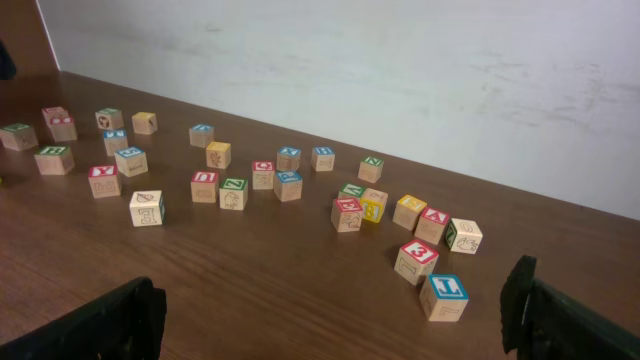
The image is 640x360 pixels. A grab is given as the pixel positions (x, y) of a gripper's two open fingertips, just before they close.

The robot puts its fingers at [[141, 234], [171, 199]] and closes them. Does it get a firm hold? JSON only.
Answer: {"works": true}

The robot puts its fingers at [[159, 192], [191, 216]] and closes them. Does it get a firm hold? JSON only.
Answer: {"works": false, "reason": "slips"}

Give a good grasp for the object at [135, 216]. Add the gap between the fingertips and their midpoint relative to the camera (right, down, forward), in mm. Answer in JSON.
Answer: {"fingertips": [[124, 217], [174, 213]], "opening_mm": 54, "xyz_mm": [-196, 42, 379]}

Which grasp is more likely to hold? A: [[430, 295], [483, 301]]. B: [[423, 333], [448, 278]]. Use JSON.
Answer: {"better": "B", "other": "finger_hits_object"}

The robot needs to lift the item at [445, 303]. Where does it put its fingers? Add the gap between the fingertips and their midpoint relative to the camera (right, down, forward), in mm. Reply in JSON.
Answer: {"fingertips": [[411, 316], [469, 298]], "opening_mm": 72, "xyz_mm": [118, 122, 307]}

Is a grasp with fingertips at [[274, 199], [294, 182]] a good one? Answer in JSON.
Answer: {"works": true}

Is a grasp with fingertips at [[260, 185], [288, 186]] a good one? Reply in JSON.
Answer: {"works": false, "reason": "too_narrow"}

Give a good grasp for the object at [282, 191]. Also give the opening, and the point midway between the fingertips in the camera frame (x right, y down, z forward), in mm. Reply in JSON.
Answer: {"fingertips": [[249, 176], [302, 195]], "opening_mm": 90, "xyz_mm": [-60, 10, 467]}

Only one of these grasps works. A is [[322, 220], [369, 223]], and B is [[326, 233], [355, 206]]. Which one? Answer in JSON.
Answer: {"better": "A", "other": "blocked"}

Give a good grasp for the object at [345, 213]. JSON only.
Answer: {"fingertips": [[320, 221], [370, 220]]}

